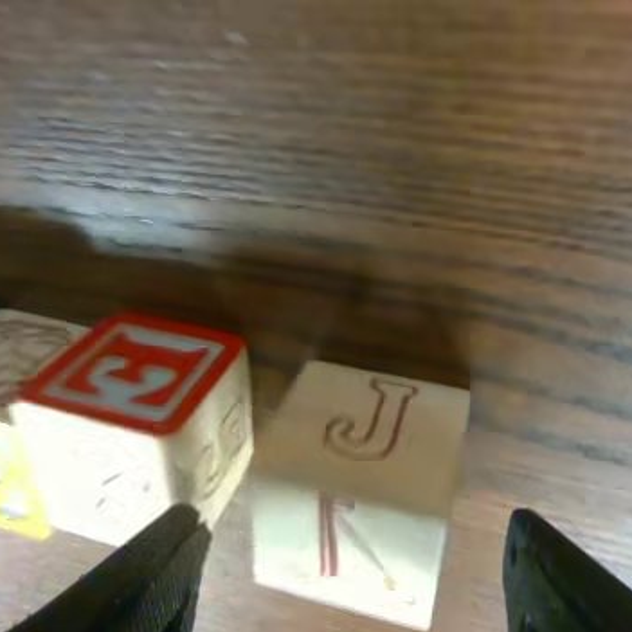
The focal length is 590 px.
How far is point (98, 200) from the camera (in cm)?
10.9
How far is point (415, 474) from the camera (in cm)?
8.7
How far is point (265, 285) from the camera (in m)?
0.108
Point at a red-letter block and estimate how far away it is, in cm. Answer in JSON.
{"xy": [132, 411], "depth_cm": 9.2}
